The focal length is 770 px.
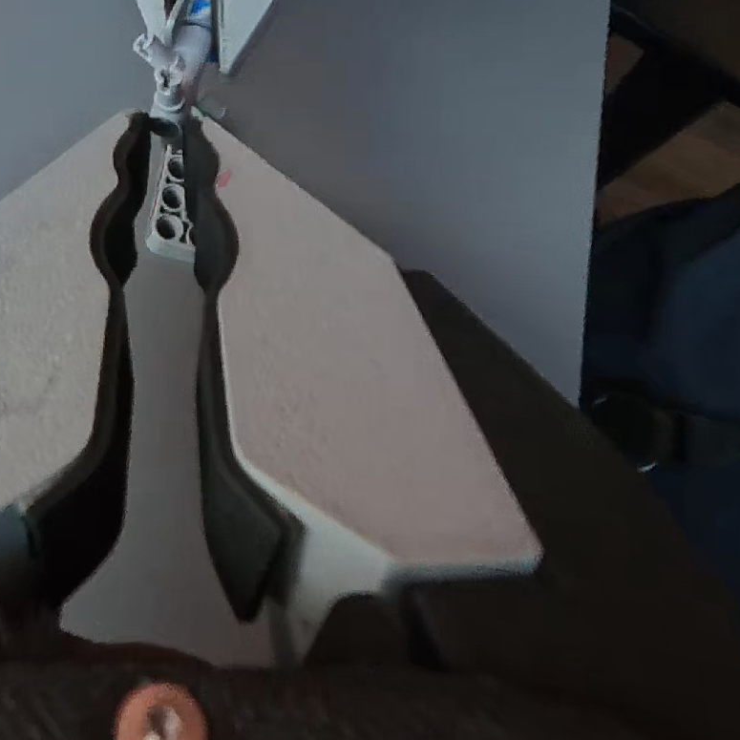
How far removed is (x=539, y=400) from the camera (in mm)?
89

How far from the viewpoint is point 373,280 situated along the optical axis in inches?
3.84

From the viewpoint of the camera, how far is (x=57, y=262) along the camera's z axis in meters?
0.089

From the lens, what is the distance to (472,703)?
2.43 inches

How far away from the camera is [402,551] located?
0.238ft

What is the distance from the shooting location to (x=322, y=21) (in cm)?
21.5

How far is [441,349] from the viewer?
0.299 ft
